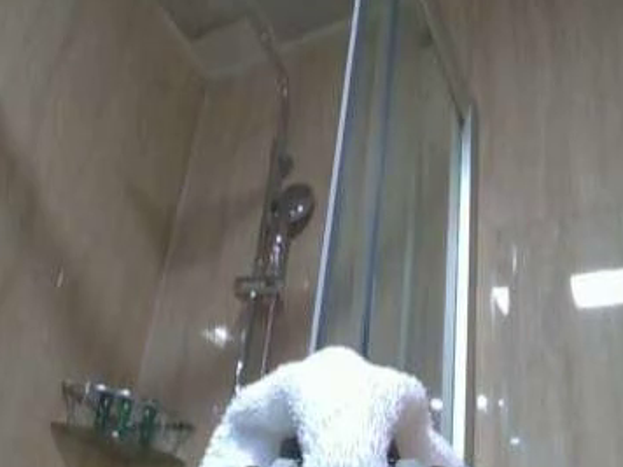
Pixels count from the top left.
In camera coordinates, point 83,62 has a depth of 148.7 centimetres.
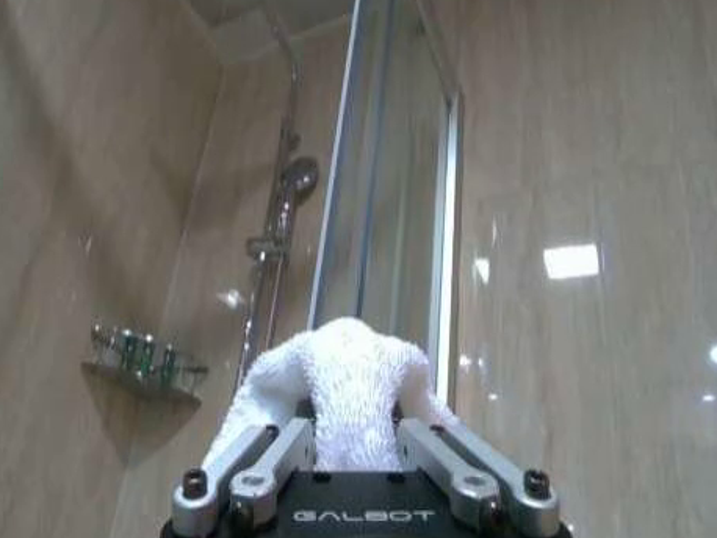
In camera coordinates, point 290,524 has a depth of 12.5 centimetres.
